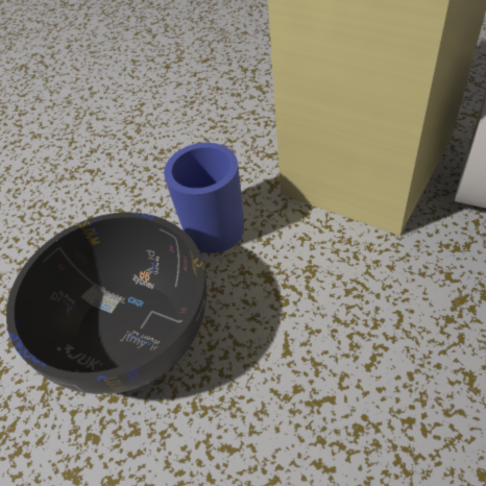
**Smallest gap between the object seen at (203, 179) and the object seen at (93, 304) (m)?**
about 0.012 m

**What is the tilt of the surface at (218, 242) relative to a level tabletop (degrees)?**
about 86°

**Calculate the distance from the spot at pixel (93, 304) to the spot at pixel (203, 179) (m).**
about 0.082 m

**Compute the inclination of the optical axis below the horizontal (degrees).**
about 51°

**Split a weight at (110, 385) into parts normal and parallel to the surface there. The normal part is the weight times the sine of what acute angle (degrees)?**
about 5°

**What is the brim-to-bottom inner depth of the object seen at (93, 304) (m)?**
about 0.034 m

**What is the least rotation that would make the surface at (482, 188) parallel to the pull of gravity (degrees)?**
about 6°

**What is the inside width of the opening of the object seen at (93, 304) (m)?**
about 0.075 m

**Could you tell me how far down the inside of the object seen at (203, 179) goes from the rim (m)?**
about 0.040 m

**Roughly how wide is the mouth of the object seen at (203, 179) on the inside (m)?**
about 0.027 m

